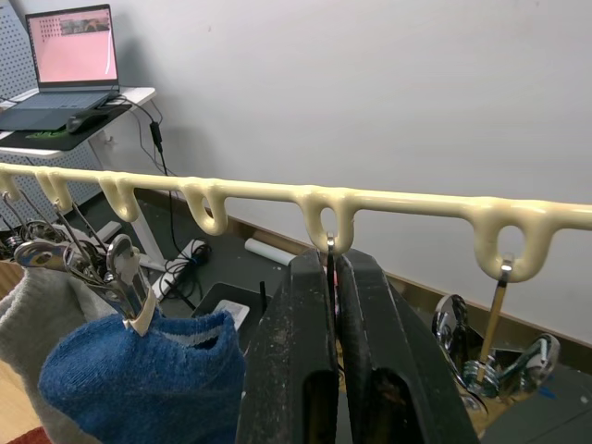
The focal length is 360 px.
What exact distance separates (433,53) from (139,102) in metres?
0.735

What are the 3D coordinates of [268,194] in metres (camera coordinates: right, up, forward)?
(-0.008, 0.007, 0.100)

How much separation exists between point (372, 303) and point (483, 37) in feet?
2.278

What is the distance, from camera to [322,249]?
0.098m

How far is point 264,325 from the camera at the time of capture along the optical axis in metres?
0.071

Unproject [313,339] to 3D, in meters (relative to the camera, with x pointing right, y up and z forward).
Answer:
(0.003, -0.021, 0.063)

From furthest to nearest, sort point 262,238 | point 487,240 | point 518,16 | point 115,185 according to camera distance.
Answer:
point 262,238 → point 518,16 → point 115,185 → point 487,240

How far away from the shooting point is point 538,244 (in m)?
0.080

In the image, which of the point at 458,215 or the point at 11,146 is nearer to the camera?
the point at 458,215

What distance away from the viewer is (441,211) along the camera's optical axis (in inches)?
3.51

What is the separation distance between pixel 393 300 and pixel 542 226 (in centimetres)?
3.8

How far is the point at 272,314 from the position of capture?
72 millimetres

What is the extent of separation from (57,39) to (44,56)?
0.087 m

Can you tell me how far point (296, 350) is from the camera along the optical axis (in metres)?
0.062

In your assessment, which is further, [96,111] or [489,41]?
[96,111]

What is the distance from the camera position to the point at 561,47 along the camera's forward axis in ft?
1.817

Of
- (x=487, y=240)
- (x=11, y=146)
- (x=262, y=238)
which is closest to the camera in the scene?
(x=487, y=240)

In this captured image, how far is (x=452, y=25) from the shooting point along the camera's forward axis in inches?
24.27

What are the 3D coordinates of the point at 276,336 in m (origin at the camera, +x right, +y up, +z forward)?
(-0.004, -0.021, 0.066)

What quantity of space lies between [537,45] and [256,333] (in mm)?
704

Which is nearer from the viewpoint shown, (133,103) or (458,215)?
(458,215)

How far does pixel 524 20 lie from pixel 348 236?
2.157 ft

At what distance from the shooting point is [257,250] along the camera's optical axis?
1.298 m
